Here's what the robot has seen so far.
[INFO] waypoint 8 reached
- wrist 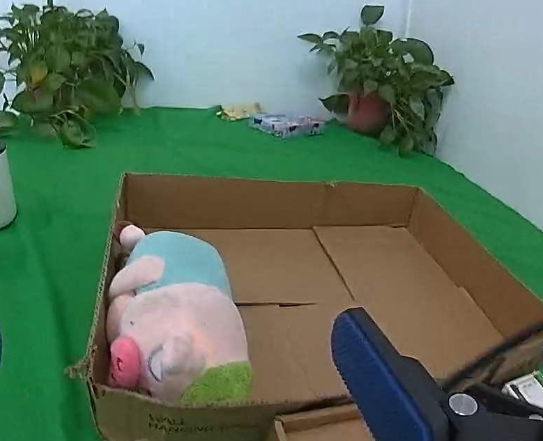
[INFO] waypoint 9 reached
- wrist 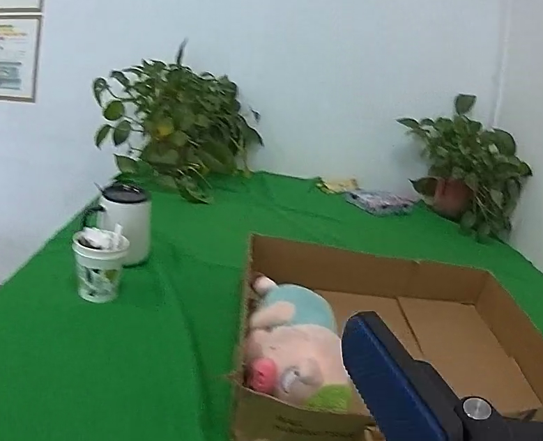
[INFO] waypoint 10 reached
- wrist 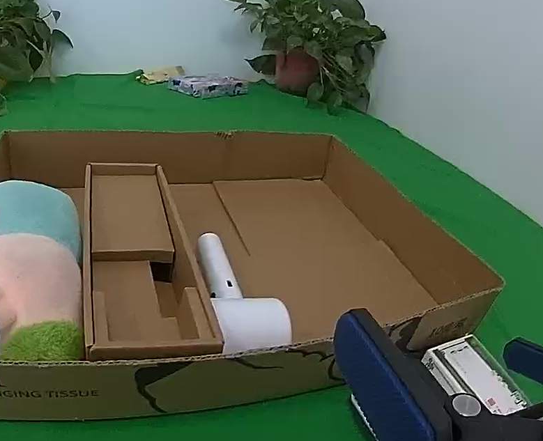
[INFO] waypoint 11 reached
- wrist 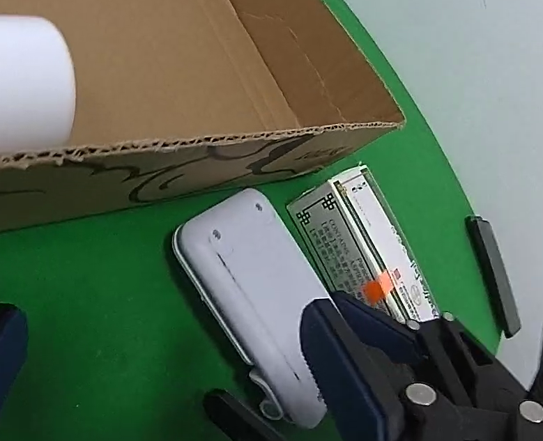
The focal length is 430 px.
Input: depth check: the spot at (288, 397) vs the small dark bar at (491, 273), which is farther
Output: The small dark bar at (491, 273)
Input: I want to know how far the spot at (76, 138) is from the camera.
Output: Roughly 16.2 cm
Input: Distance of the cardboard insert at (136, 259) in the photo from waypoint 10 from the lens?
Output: Roughly 33.0 cm
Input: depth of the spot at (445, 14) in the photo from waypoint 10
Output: Roughly 83.7 cm
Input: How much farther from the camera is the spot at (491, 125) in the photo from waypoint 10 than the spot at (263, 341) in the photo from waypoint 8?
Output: 38.2 cm
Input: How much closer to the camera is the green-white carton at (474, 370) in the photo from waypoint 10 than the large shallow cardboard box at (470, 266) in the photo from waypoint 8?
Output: 20.1 cm
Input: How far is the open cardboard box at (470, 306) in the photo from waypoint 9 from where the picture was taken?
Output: Roughly 74.3 cm
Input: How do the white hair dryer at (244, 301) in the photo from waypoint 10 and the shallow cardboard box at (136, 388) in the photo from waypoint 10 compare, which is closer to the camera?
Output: The shallow cardboard box
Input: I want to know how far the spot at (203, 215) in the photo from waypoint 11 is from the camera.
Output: Roughly 17.4 cm
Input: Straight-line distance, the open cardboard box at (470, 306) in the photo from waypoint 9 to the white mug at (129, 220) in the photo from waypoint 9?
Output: Roughly 63.6 cm
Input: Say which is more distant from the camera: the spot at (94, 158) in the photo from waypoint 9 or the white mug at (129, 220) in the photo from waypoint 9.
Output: The spot at (94, 158) in the photo from waypoint 9
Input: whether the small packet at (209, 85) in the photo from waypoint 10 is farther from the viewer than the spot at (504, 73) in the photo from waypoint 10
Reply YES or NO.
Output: YES
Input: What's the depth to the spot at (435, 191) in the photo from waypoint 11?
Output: Roughly 49.6 cm
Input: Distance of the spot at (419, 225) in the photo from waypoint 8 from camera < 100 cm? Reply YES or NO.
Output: YES
